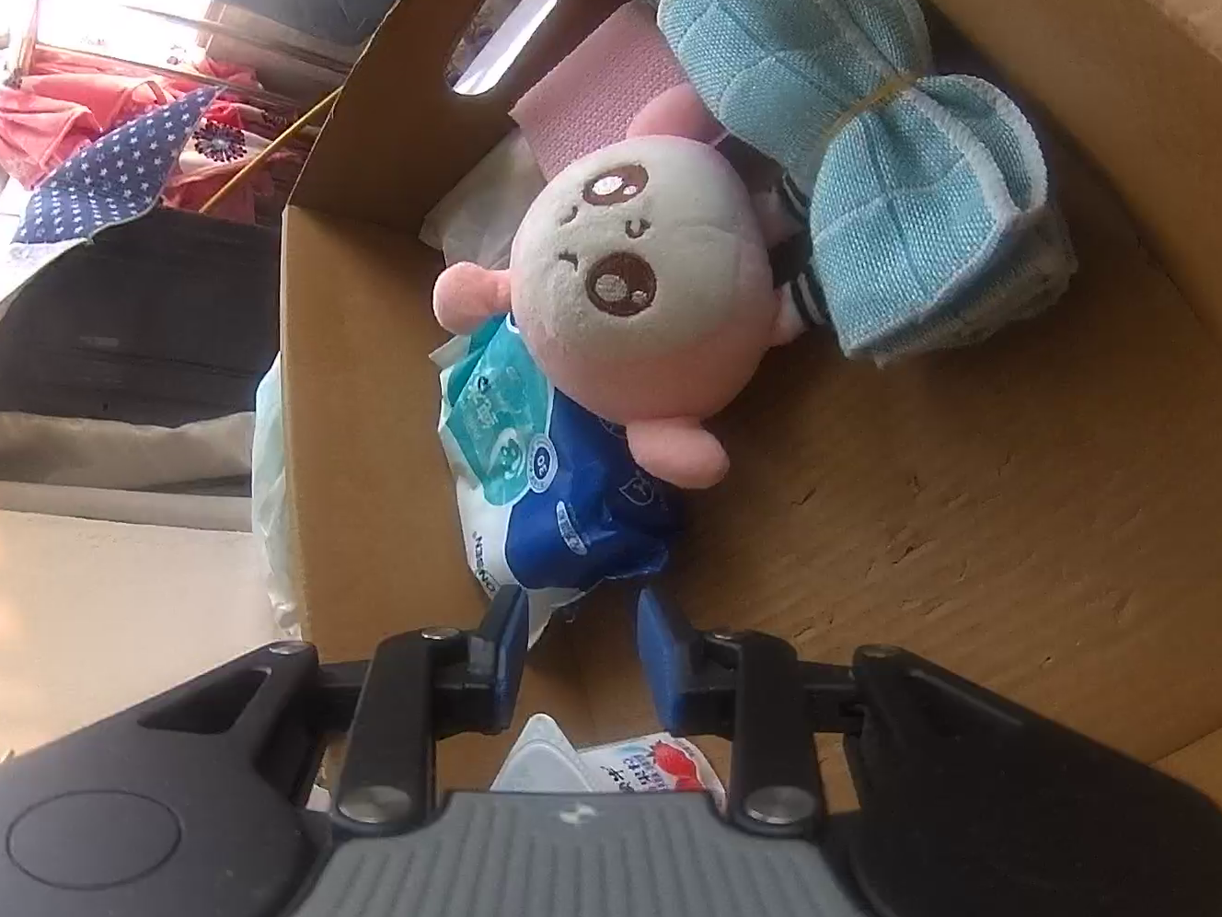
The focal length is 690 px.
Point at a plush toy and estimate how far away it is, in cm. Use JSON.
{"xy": [641, 296], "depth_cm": 18.6}
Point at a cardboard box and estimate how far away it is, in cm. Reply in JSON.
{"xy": [1066, 508], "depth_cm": 14.8}
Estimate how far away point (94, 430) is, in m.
0.615
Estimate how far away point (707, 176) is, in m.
0.183
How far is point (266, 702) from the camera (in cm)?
7.2
